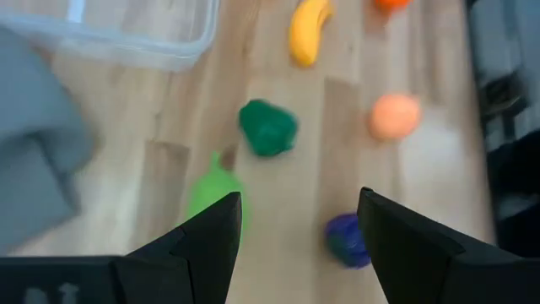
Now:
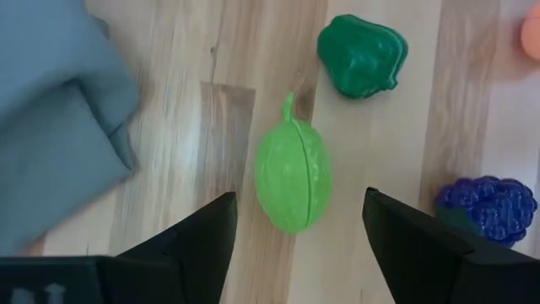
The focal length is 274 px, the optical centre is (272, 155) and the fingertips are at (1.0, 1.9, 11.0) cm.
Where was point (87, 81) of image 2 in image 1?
[48, 134]
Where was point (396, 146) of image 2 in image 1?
[295, 192]
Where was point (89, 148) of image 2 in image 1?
[39, 191]
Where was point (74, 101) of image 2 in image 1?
[32, 150]
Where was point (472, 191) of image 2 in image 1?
[343, 222]
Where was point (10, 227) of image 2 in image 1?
out of view
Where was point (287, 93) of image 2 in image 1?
[215, 151]
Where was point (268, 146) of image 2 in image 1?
[201, 189]
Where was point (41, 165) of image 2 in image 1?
out of view
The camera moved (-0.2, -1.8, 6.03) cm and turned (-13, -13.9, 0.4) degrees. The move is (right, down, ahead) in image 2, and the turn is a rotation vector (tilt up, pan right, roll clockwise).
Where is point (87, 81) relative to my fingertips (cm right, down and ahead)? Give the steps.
In image 1: (48, 134)
Lens distortion: small
Without the rotation = (48, 134) rotated by (13, 13.9, -0.4) degrees = (136, 78)
Shift in x = 136 - 87 = 49 px
Pixels from centre = 136 - 272 = -136 px
Depth = (focal length * move right - pixels from centre * move ahead) / shift = (274 * (-0.2) - (-136) * 6.03) / 49 = (-54.8 - (-820.08)) / 49 = 765.28 / 49 = 15.6 cm
Right of the camera ~ -10.7 cm
Down from the camera ~ -4.2 cm
From the fingertips = (right, down, depth) - fingertips = (-10.7, -4.2, 15.6) - (1.0, 1.9, 11.0) = (-11.7, -6.1, 4.6) cm
Between the fingers? no
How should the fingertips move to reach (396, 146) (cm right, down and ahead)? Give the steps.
In image 1: (295, 192)
Lens distortion: small
Without the rotation = (295, 192) rotated by (13, 13.9, -0.4) degrees = (365, 129)
Shift in x = 365 - 396 = -31 px
Pixels from centre = 365 - 272 = 93 px
Depth = (focal length * move right - pixels from centre * move ahead) / shift = (274 * (-0.2) - 93 * 6.03) / (-31) = (-54.8 - 560.79) / (-31) = -615.59 / (-31) = 19.9 cm
Right of the camera = (x - centre x) * depth / focal length = (396 - 272) * 19.9 / 274 = 9.0 cm
Down from the camera = (y - centre y) * depth / focal length = (146 - 155) * 19.9 / 274 = -0.7 cm
From the fingertips = (right, down, depth) - fingertips = (9.0, -0.7, 19.9) - (1.0, 1.9, 11.0) = (8.0, -2.6, 8.9) cm
Between the fingers? no
